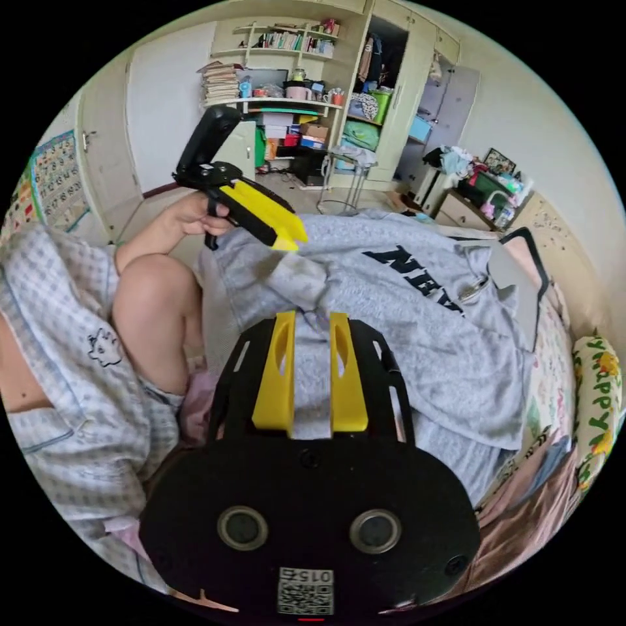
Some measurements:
1. Which one is more in the foreground, the surface at (423,418) or the surface at (348,187)?
the surface at (423,418)
2. Give me the range from the camera to the surface at (185,418).
approximately 336 mm
3. How far away does the surface at (252,165) sit from the point where this was shot?
approximately 1290 mm
